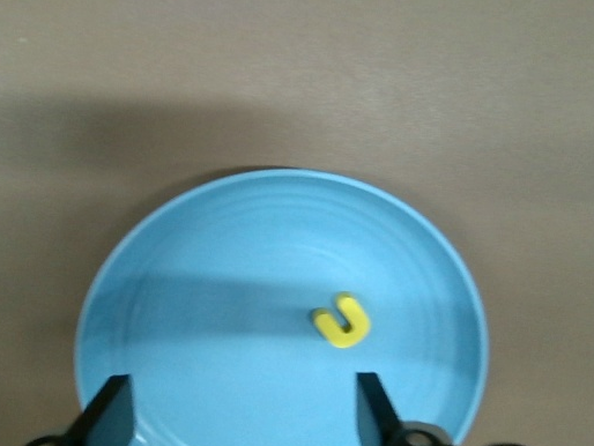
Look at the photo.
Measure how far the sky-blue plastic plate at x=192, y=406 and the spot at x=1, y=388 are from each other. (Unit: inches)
~4.0 inches
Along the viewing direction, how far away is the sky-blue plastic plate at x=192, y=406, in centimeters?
23.3 centimeters.
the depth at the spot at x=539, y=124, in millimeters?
222 millimeters, roughly.
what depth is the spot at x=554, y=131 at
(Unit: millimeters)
223 millimeters or so.
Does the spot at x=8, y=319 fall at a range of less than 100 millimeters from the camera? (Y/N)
N
